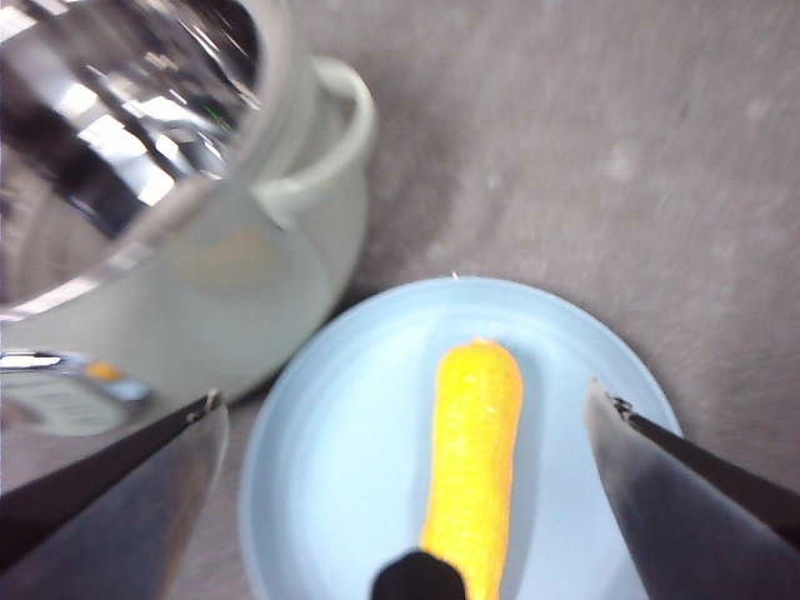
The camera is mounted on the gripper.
Operator: Specify the displacement of the fingertips to the corn, resolved along the gripper's left-right, up-down and forward-back axes. A rough figure will do. Reply in plain English.
Robot: Travel 1 inch right, 3 inches down and 3 inches forward.
